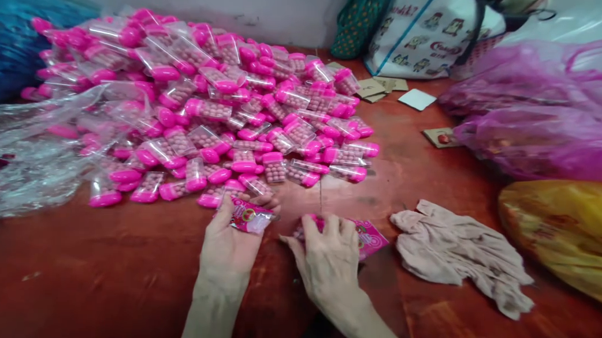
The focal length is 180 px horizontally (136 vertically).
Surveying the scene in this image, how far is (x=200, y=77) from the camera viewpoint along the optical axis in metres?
0.289

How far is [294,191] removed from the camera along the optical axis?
0.332 m

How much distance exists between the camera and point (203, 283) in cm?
17.5

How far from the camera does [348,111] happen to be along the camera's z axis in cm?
40.3

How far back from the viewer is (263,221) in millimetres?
231

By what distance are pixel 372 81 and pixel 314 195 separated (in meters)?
0.442

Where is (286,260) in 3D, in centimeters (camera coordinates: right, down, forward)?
(-2.2, 18.3, 27.5)

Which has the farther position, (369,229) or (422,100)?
(422,100)

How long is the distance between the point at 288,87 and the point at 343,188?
0.938ft

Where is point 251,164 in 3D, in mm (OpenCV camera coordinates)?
(-84, -10, 299)

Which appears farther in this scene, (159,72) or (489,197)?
(489,197)

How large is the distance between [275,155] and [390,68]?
0.483 meters

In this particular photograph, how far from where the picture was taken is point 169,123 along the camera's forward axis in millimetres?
279

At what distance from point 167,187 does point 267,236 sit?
0.195 meters

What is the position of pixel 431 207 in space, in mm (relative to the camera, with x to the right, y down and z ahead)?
(227, 90, 344)

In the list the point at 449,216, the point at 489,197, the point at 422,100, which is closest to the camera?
the point at 449,216

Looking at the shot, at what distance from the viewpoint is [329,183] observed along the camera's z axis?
0.345m

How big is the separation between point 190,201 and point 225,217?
0.130m

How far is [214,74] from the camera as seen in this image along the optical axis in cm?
28.4

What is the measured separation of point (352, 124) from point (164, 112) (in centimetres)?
34.7

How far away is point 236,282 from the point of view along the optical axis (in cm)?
18.5

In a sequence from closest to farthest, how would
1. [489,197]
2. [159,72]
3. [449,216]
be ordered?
1. [159,72]
2. [449,216]
3. [489,197]

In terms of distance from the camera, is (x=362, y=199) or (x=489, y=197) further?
(x=489, y=197)
